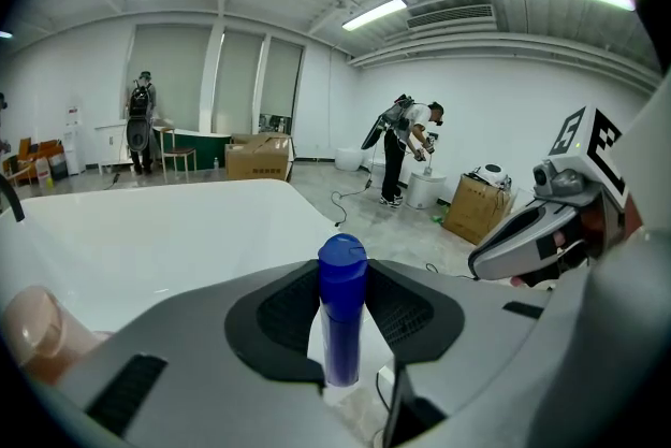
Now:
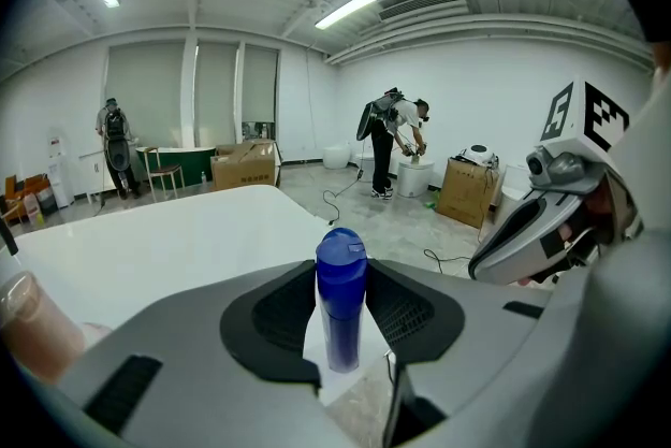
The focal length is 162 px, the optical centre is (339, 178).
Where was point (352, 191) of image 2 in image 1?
[361, 196]
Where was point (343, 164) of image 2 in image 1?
[354, 167]
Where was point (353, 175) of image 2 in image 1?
[364, 180]
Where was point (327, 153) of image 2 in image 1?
[340, 154]
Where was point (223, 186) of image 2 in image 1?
[235, 175]
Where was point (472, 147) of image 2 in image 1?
[487, 166]
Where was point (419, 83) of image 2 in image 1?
[440, 95]
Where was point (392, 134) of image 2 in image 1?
[404, 142]
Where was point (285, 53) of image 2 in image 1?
[309, 50]
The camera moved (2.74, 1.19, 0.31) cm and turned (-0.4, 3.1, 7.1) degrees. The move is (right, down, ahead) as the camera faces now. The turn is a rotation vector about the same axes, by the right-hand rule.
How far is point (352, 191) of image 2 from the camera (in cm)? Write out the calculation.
In image 1: (361, 196)
Lens distortion: small
Corrected for the turn = (361, 196) rotated by (0.4, -3.1, -7.1) degrees = (354, 192)
Shift in x = 354 − 352 = 2 px, too small to triangulate
Estimated depth ≈ 234.7 cm
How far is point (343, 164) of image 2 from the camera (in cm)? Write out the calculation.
In image 1: (354, 167)
Lens distortion: small
Corrected for the turn = (354, 167) rotated by (0.4, -3.1, -7.1) degrees = (344, 165)
Shift in x = 344 − 343 = 1 px, too small to triangulate
Estimated depth ≈ 360.7 cm
